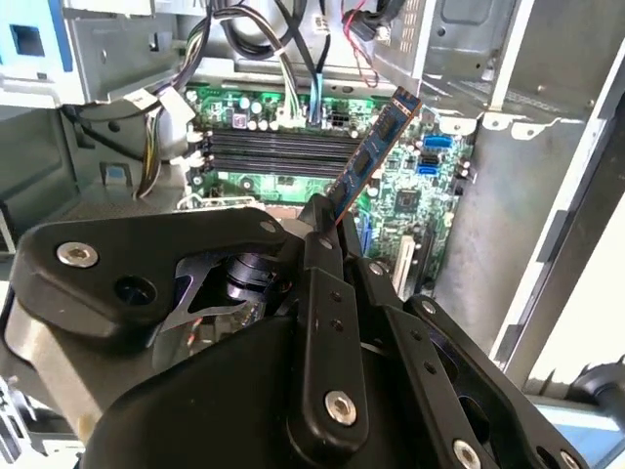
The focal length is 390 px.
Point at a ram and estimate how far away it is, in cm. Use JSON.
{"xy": [376, 147], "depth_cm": 14.5}
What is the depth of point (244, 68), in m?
0.311
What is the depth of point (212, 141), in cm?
32.2
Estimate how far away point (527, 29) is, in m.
0.265
